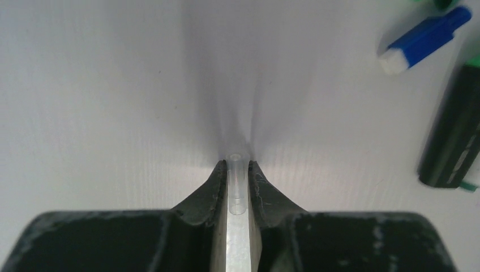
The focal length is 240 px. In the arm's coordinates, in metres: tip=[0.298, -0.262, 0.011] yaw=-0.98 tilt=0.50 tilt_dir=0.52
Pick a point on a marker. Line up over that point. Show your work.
Marker: at (450, 141)
Spot straight below the gripper: (238, 163)
Offset right in the image ≈ 0.120 m
Offset up in the image ≈ 0.018 m
Image right, in the arm's axes = (cos(yaw), sin(yaw)) = (cos(-0.98), sin(-0.98)) = (0.557, -0.830)
Image up, in the arm's axes = (-sin(yaw), cos(yaw)) = (0.830, 0.557)
Move = offset right × image right + offset up × image up = 0.120 × (0.557, -0.830) + 0.018 × (0.830, 0.557) = (0.082, -0.090) m
Goal = tip + move = (0.298, -0.262) + (0.082, -0.090) = (0.380, -0.352) m
Length of the move = √(0.082² + (-0.090)²) = 0.122 m
Lined up before the move (within 0.02 m)? 0.122 ≥ 0.02, so no
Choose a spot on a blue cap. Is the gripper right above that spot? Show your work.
Blue cap: at (425, 38)
Spot straight below the gripper: (238, 163)
Offset right in the image ≈ 0.090 m
Offset up in the image ≈ 0.072 m
Image right, in the arm's axes = (cos(yaw), sin(yaw)) = (cos(-0.98), sin(-0.98)) = (0.557, -0.830)
Image up, in the arm's axes = (-sin(yaw), cos(yaw)) = (0.830, 0.557)
Move = offset right × image right + offset up × image up = 0.090 × (0.557, -0.830) + 0.072 × (0.830, 0.557) = (0.110, -0.035) m
Goal = tip + move = (0.298, -0.262) + (0.110, -0.035) = (0.408, -0.297) m
Length of the move = √(0.110² + (-0.035)²) = 0.115 m
Lined up (within 0.02 m)? 0.115 ≥ 0.02, so no
